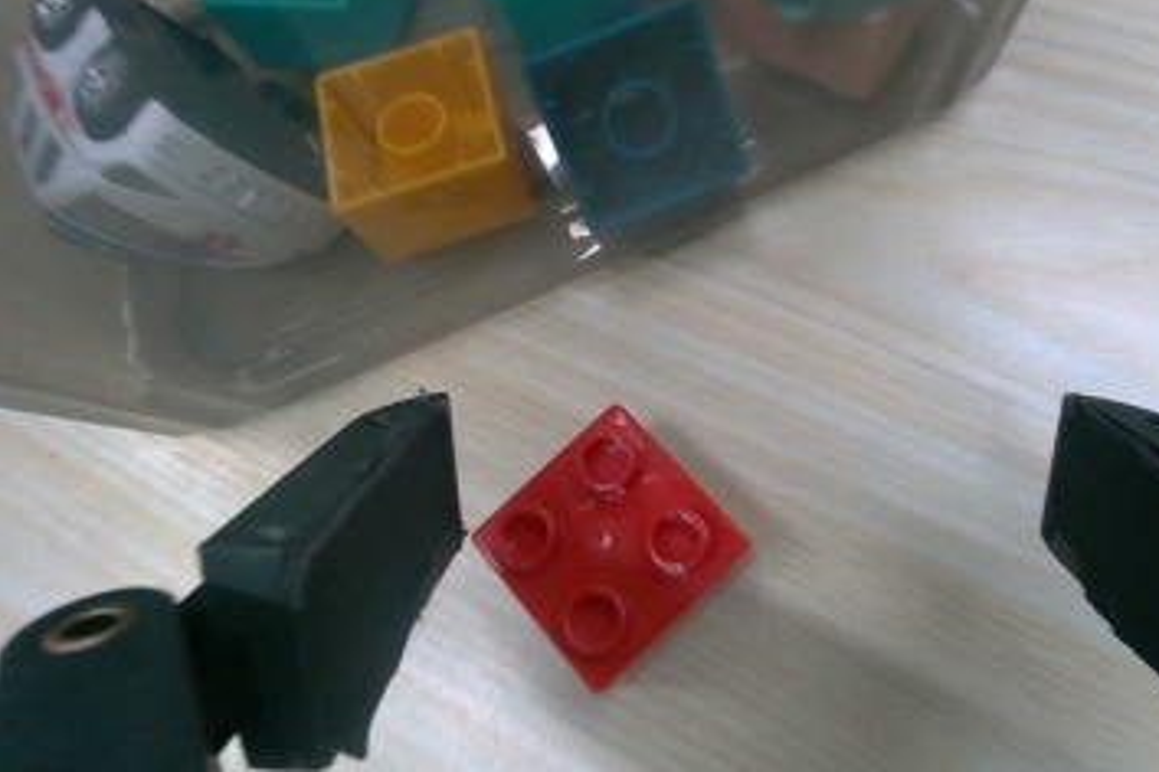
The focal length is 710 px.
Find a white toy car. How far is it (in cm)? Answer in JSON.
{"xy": [142, 135], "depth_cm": 10.8}
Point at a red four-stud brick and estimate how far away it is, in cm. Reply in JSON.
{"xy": [613, 544], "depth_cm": 10.7}
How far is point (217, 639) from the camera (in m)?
0.061
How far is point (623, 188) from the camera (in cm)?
13.1
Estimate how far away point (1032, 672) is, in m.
0.112
